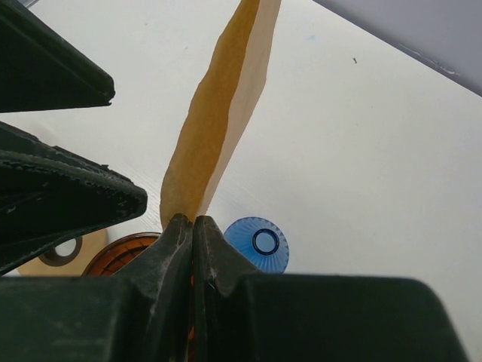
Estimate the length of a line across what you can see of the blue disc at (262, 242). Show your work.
True size: about 8.8 cm
Edges: (237, 220), (287, 264)
Size in pixels = sqrt((287 - 237)^2 + (264 - 220)^2) = 67 px
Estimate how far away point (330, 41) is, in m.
0.571
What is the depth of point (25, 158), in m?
0.078
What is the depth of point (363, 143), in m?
0.504
